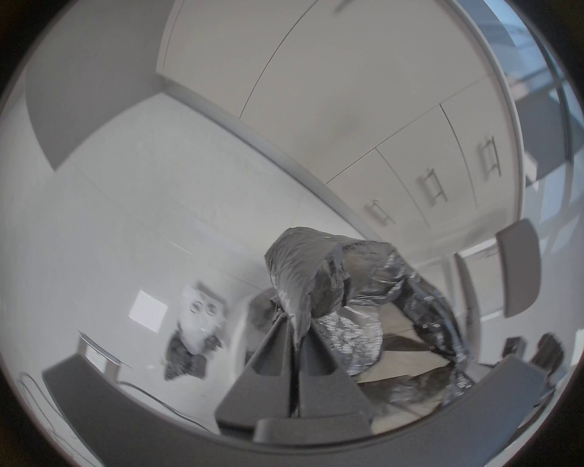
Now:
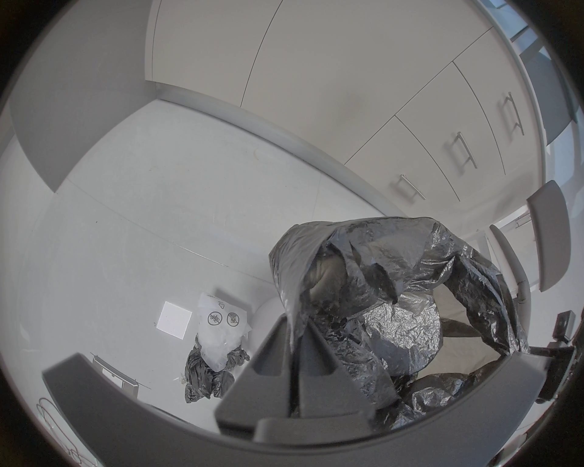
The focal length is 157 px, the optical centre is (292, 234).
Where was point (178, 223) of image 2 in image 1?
[170, 220]
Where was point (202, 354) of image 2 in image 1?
[182, 338]
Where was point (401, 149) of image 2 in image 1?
[378, 178]
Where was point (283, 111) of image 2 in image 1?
[278, 129]
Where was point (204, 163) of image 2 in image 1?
[199, 167]
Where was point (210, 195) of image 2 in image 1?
[201, 198]
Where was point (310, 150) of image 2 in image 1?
[297, 166]
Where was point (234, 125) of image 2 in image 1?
[232, 132]
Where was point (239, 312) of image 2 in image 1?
[217, 304]
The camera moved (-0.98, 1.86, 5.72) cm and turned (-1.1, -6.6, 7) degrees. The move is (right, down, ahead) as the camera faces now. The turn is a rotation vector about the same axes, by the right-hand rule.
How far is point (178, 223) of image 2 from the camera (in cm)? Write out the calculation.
Match in image 1: (170, 220)
Lens distortion: too large to triangulate
Depth ≈ 30.4 cm
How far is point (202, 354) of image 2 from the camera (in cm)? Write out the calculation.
Match in image 1: (182, 338)
Lens distortion: too large to triangulate
Depth ≈ 19.7 cm
